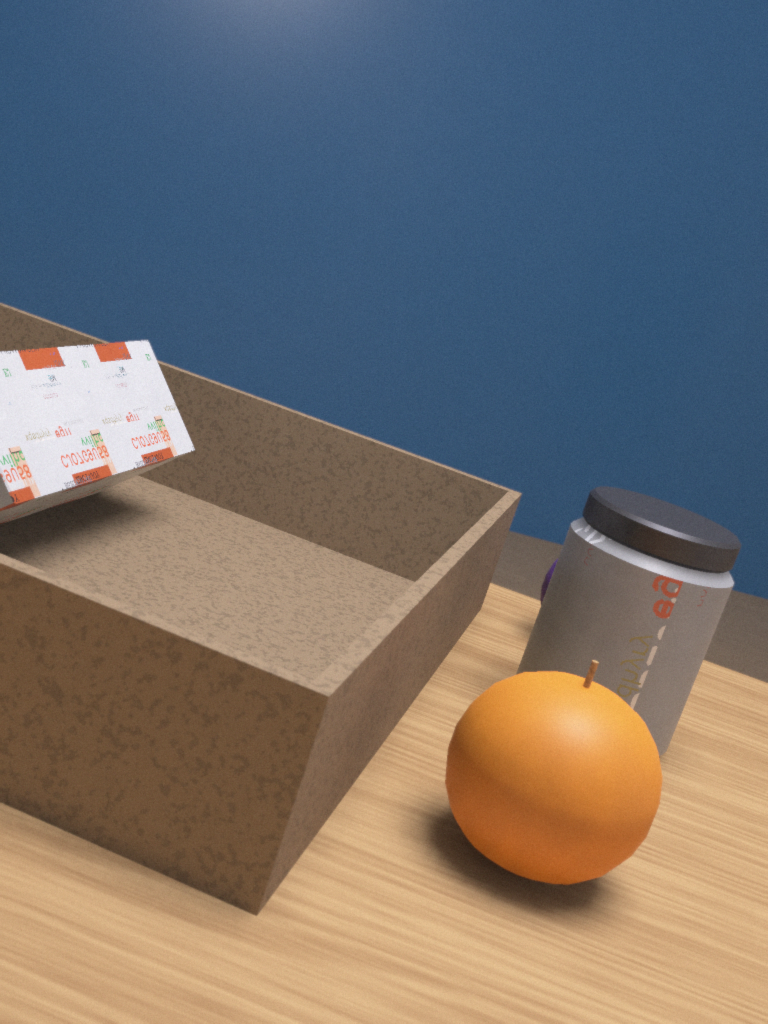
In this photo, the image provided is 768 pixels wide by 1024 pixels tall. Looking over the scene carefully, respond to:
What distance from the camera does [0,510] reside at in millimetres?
540

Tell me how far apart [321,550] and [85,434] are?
0.201 m

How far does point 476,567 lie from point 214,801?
290mm

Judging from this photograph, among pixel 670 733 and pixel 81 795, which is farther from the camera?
pixel 670 733

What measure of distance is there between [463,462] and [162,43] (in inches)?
57.39

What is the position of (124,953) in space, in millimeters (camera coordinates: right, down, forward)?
(-71, 121, 353)

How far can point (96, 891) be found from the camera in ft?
1.234

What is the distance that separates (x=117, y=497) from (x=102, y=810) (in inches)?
14.59

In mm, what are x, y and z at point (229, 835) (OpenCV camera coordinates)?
(-47, 98, 387)

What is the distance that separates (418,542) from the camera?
768 mm

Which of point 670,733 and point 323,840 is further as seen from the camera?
point 670,733

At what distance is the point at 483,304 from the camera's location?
376.2 cm

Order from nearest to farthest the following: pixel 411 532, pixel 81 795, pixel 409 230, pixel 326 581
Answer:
pixel 81 795 → pixel 326 581 → pixel 411 532 → pixel 409 230

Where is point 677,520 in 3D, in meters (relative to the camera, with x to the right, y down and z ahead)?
(0.138, 0.004, 0.601)

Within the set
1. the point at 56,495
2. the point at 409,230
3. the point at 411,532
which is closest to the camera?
the point at 56,495

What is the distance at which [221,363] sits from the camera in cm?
368.2

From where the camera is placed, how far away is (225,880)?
0.390m

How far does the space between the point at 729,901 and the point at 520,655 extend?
0.756 feet

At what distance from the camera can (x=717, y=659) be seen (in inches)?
130.73

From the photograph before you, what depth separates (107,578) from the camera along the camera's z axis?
616 millimetres

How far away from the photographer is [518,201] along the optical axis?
12.109 ft
